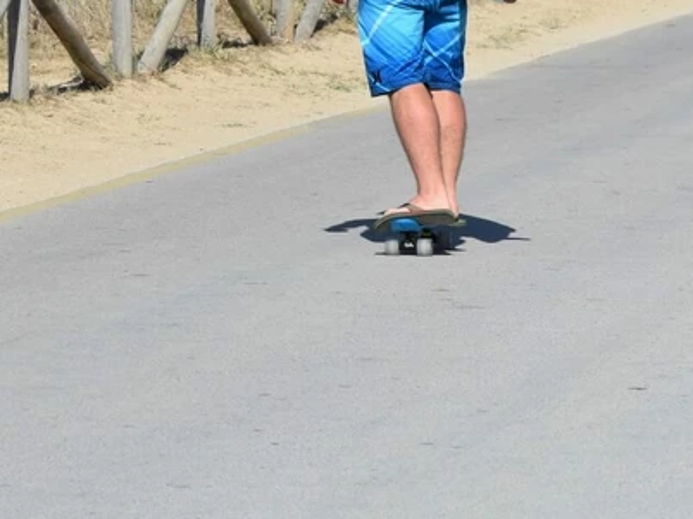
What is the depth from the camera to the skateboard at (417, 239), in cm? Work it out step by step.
Edge pixels: (385, 236), (457, 238)
Real size across the line of sight ≈ 24.8 cm
Size in pixels = sqrt((457 - 385)^2 + (238 - 236)^2) = 72 px
Focal length ≈ 4380 px
Distance = focal length * real size / size in pixels = 4380 * 24.8 / 72 = 1508.7 cm
